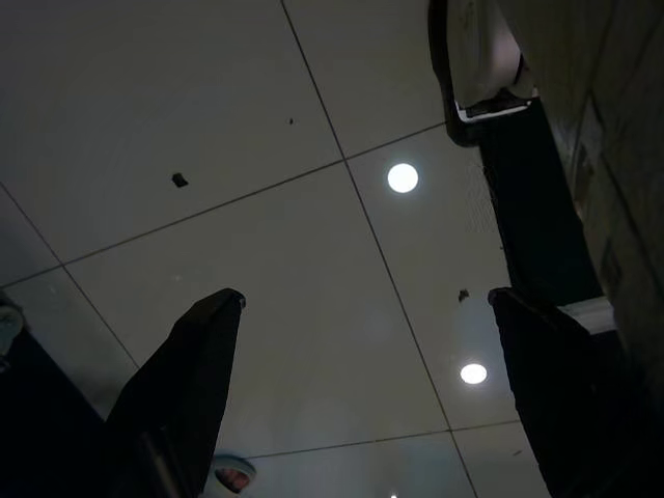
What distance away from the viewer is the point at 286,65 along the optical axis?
0.574 m

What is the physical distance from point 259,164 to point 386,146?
195 mm

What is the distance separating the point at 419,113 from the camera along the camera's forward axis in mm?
580

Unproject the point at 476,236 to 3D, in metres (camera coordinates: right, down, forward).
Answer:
(0.214, -0.018, 0.640)

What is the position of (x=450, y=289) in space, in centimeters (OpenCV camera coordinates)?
(18.8, 6.9, 69.2)

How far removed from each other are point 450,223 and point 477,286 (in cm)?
12.1

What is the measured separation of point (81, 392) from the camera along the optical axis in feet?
3.315

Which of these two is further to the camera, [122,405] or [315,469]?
[315,469]

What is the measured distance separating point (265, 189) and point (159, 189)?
18.5 centimetres

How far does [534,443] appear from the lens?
90 mm

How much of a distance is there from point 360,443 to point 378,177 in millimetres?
588

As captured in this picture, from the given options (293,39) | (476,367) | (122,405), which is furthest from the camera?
(476,367)

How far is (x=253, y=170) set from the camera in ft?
2.152

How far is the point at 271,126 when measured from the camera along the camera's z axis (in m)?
0.620

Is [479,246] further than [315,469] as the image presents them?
No

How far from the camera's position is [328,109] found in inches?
23.86

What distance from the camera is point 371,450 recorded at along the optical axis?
35.57 inches

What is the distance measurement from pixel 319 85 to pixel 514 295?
550 millimetres

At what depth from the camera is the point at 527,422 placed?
0.093 m

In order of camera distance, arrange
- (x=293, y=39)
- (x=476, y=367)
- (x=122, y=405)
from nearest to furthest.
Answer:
(x=122, y=405)
(x=293, y=39)
(x=476, y=367)

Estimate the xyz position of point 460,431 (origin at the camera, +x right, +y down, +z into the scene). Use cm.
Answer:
(24.7, 36.3, 83.5)

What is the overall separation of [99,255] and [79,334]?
22.0 centimetres

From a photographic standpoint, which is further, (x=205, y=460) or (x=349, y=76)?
(x=349, y=76)
